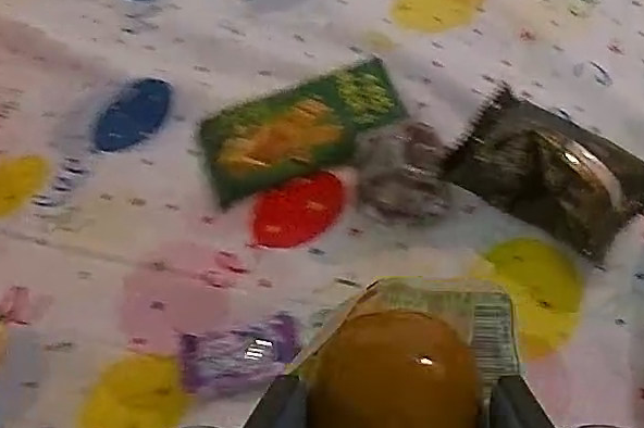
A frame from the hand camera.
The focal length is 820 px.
**open gripper how much for the brown Oreo packet? Reply in plain English.**
4.0 cm or so.

**How far does the camera sit from the brown Oreo packet? Reply in plain English.**
Close to 28.4 cm.

**how long the brown Oreo packet is? Reply in plain English.**
Approximately 6.8 cm.

